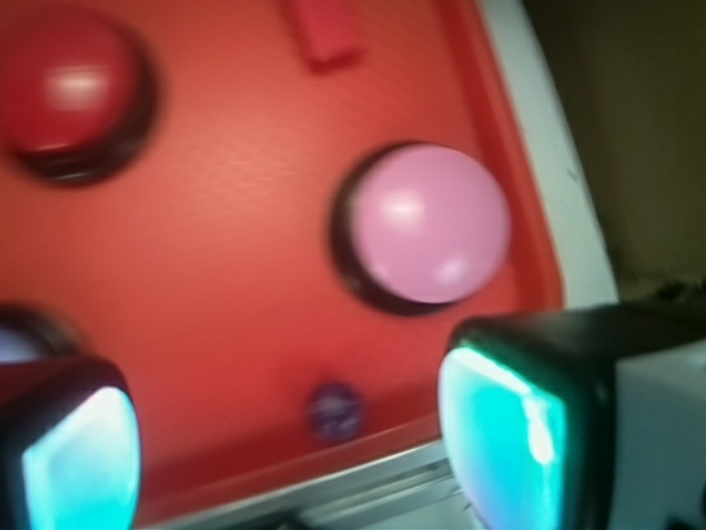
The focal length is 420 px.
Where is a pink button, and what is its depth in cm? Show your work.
Pixel: (430, 213)
Edge pixels: (349, 224), (510, 224)
Size in the image = 510 - 349 = 161 px
Physical size ~ 7.8 cm
Distance = focal length * physical size / size in the image = 420 * 7.8 / 161 = 20.3 cm
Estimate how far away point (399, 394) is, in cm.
21.6
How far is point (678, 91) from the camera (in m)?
0.19
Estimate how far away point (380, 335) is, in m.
0.22
